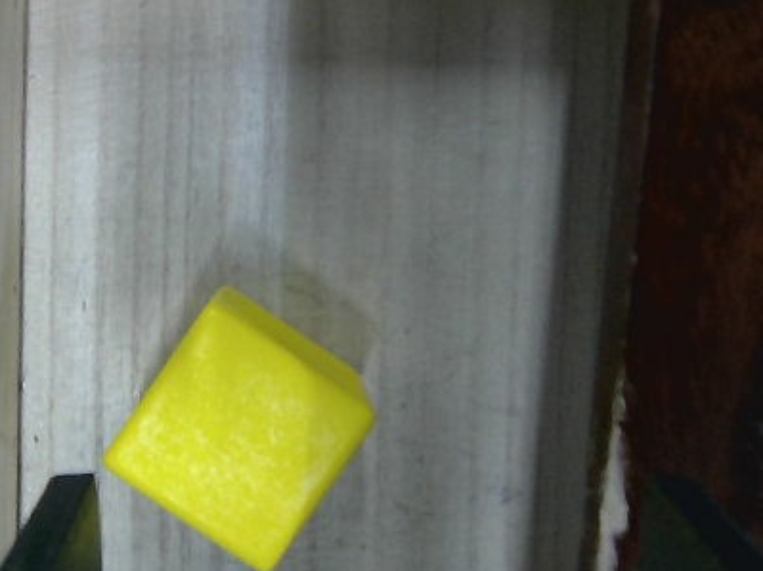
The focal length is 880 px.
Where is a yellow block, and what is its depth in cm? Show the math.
Pixel: (255, 419)
Opposite edges: (162, 372), (330, 486)
Size in pixels = √((330 - 162)² + (486 - 372)²) = 203 px
Real size ≈ 5.2 cm
Depth = focal length × real size / size in pixels = 880 × 5.2 / 203 = 22.5 cm
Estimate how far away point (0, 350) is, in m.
0.240
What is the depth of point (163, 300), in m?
0.255
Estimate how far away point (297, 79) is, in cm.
25.5
